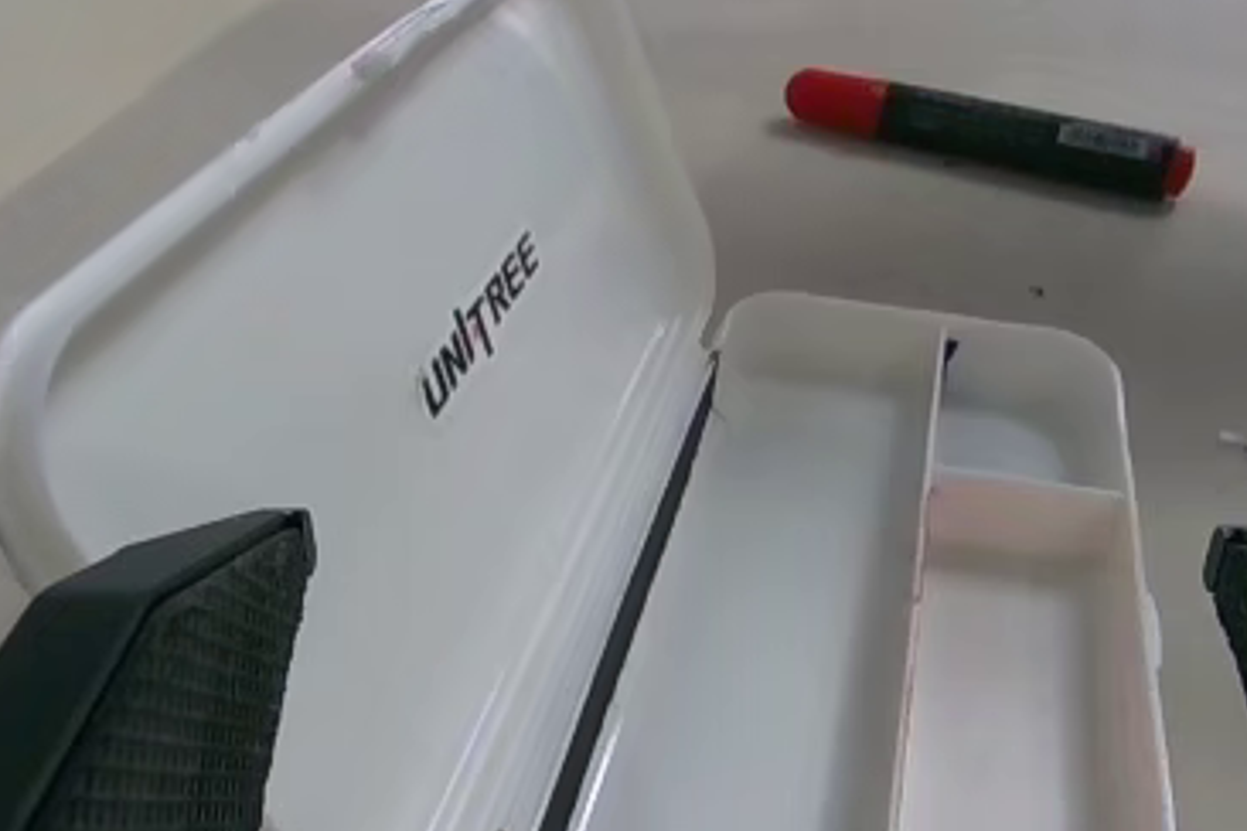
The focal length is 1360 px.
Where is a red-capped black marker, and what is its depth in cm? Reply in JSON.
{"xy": [863, 107], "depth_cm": 45.3}
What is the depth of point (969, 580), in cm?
26.8
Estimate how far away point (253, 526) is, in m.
0.10
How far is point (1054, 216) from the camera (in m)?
0.42
